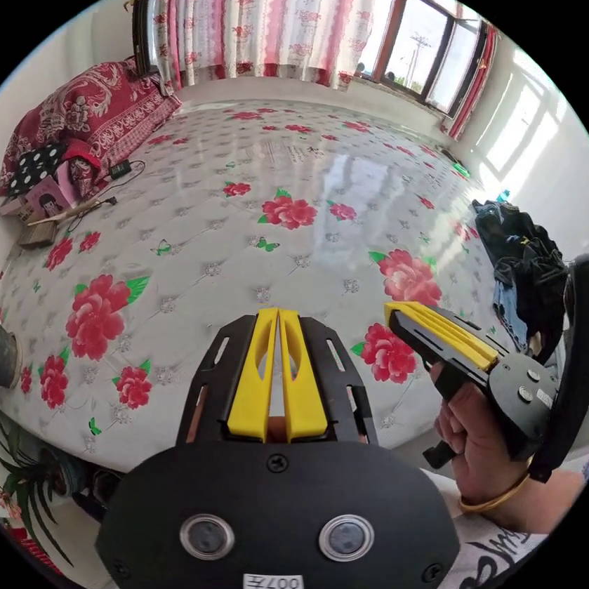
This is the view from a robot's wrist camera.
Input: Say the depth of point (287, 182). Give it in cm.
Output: About 61.0 cm.
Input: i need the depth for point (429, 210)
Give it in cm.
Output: About 71.0 cm.
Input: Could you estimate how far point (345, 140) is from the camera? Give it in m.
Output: About 0.934 m.
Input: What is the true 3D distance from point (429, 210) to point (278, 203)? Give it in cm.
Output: About 66.9 cm.
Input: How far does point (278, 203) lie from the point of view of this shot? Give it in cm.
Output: About 54.7 cm.
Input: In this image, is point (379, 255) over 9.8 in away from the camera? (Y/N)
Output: Y.
